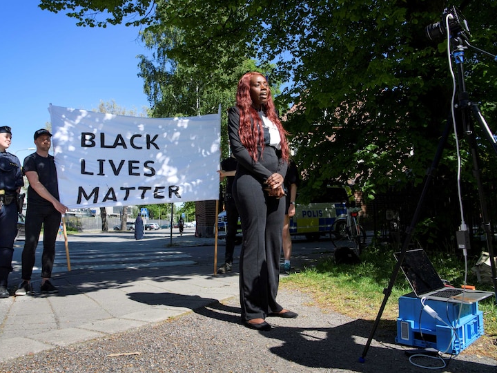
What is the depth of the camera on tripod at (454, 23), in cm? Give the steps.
Edges: (425, 29), (469, 29)
True size: about 31.1 cm
Size in pixels = 469 - 425 = 44 px
Focal length: about 420 px
Depth = focal length * true size / size in pixels = 420 * 31.1 / 44 = 296.9 cm
